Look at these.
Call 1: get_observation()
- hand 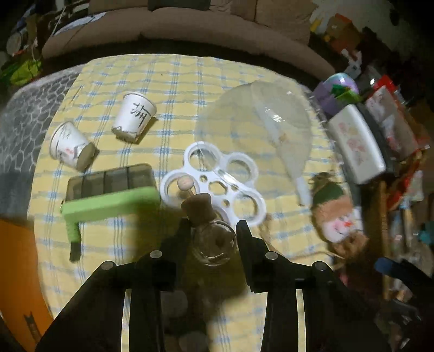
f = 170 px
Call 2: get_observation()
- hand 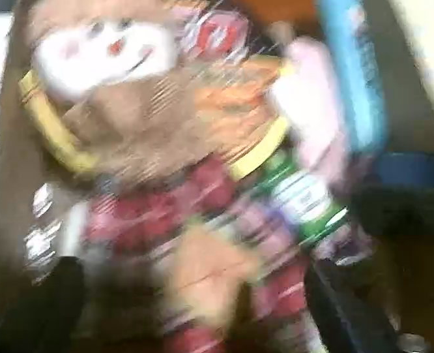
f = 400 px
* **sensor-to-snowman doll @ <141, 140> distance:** 16.9 cm
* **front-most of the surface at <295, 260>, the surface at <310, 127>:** the surface at <295, 260>
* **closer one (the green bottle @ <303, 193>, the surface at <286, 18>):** the green bottle @ <303, 193>
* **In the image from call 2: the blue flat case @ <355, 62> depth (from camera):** 26.6 cm
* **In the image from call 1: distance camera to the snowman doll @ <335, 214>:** 18.0 cm
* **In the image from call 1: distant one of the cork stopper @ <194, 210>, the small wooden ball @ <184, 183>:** the small wooden ball
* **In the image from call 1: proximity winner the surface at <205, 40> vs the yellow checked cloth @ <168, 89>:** the yellow checked cloth @ <168, 89>
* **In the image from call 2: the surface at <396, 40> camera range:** 25.3 cm
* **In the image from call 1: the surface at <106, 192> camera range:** 12.6 cm
